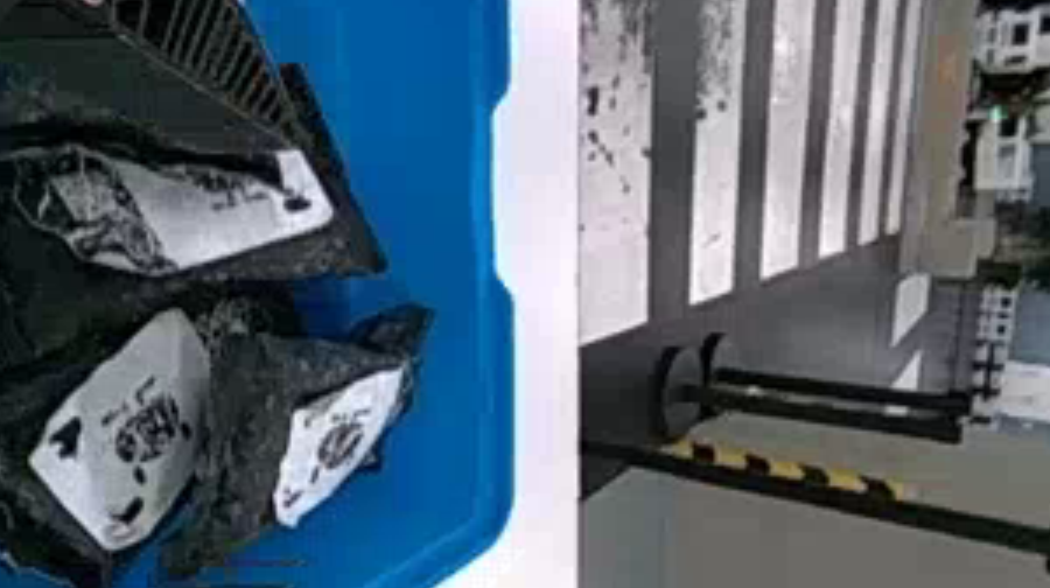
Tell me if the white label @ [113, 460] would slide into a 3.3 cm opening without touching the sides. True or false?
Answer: False.
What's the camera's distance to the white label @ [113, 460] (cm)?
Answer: Roughly 23 cm.
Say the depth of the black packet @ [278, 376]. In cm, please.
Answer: Roughly 24 cm.
